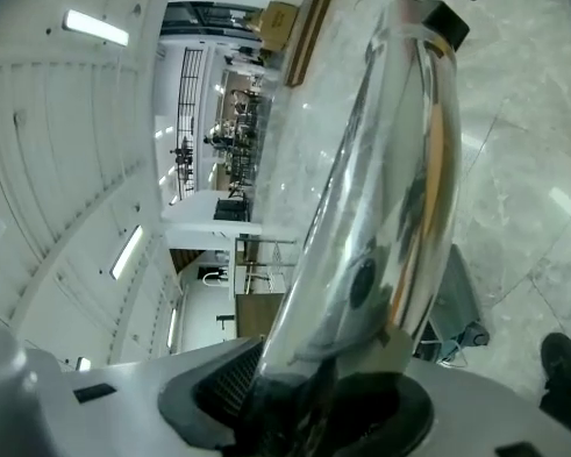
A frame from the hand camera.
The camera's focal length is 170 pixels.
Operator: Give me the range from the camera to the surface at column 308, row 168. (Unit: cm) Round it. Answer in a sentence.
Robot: The z-distance from the camera to the surface at column 308, row 168 is 204 cm.
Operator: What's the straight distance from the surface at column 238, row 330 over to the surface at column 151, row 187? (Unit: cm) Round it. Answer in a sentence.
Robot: The surface at column 151, row 187 lies at a distance from the surface at column 238, row 330 of about 402 cm.
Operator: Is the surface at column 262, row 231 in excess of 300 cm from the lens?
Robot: yes
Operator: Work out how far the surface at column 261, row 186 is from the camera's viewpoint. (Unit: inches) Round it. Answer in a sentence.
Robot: The range from the camera to the surface at column 261, row 186 is 166 in.
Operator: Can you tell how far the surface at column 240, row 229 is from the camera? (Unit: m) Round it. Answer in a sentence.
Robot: The distance from the camera to the surface at column 240, row 229 is 4.54 m.
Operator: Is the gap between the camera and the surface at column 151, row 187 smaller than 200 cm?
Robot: no
